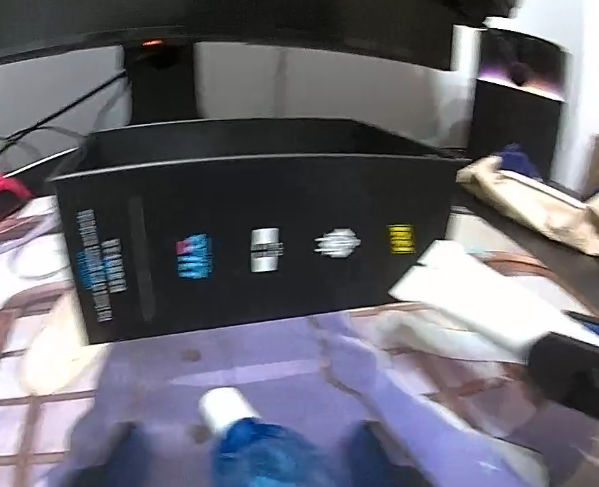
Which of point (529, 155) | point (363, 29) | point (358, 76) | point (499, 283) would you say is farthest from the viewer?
point (358, 76)

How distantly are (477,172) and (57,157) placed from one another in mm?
438

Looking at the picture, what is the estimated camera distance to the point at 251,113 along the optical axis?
0.559 m

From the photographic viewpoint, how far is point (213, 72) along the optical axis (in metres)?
0.518

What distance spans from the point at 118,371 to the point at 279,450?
0.265 ft

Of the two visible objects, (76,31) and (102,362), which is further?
(76,31)

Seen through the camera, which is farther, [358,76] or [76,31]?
[358,76]

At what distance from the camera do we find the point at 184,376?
0.146 meters

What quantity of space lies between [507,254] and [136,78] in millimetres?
433

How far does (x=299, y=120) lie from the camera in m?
0.267

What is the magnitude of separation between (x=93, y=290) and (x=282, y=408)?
8.5 centimetres

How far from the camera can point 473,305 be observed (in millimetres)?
125

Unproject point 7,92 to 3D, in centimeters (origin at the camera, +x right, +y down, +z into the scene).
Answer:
(-39.2, -23.4, 46.3)

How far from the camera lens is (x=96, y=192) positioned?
0.135 metres

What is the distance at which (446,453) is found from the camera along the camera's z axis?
12.0 centimetres

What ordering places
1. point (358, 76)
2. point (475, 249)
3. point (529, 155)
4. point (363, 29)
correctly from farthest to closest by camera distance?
point (358, 76) → point (529, 155) → point (363, 29) → point (475, 249)

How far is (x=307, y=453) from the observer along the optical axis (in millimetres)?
98

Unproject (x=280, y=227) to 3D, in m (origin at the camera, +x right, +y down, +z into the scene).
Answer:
(-0.007, -0.006, 0.166)

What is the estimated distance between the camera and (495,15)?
374mm

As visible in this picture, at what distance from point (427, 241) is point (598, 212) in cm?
23.5

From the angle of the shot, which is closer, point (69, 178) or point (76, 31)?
point (69, 178)

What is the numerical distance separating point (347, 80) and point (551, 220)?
36.1 cm

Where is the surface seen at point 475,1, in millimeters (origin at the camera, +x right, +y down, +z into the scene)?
(185, -255, 358)
